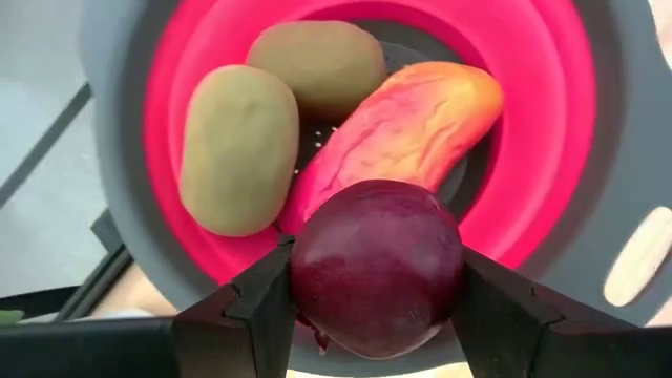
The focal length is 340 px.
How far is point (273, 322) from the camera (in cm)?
7.2
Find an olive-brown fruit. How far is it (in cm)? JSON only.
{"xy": [242, 131], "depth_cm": 12.5}
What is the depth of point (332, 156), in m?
0.143
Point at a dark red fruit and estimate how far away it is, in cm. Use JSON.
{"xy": [376, 260], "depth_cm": 7.9}
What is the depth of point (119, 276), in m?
0.362
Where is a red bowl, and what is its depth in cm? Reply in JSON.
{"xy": [517, 37], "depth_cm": 14.4}
